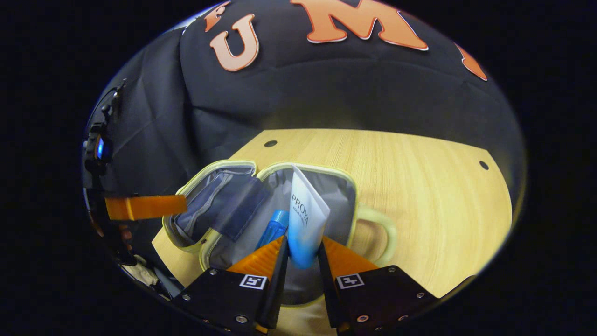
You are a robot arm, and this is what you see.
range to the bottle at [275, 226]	253 mm
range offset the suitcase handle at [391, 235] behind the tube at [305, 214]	98 mm
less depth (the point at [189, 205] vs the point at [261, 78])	The point at [189, 205]
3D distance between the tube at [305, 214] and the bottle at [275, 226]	179 mm
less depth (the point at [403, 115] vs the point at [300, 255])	The point at [300, 255]
